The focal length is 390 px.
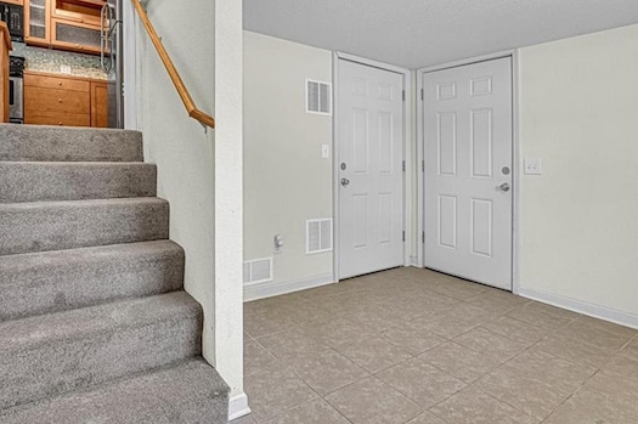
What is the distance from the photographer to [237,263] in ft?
5.30

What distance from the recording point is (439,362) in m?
2.20

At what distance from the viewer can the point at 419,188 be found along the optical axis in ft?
13.9

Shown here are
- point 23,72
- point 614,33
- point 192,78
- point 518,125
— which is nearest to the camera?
point 192,78

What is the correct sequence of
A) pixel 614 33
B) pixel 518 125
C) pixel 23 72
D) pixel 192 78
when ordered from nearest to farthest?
pixel 192 78 < pixel 614 33 < pixel 518 125 < pixel 23 72

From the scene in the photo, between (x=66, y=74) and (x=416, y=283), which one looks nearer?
(x=416, y=283)

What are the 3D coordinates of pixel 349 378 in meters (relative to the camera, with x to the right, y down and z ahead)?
(0.15, 0.84, 2.01)

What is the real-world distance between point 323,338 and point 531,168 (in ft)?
7.34

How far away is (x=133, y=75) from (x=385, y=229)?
8.84ft

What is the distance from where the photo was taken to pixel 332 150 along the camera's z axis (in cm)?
356

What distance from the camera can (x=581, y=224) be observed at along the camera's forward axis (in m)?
3.03

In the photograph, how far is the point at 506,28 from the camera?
112 inches

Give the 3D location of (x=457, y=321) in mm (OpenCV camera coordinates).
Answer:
(962, 759, 2790)

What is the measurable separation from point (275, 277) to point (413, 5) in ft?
7.38

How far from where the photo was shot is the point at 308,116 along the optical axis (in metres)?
3.37

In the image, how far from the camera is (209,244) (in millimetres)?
1605

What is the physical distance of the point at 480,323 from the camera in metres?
2.76

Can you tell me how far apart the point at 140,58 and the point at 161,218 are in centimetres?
124

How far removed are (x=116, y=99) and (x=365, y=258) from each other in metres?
2.70

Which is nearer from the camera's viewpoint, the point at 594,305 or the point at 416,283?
the point at 594,305

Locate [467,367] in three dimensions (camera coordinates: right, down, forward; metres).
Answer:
(0.79, 0.83, 2.16)

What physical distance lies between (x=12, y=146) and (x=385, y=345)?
2.40 meters

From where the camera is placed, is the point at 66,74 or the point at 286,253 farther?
the point at 66,74
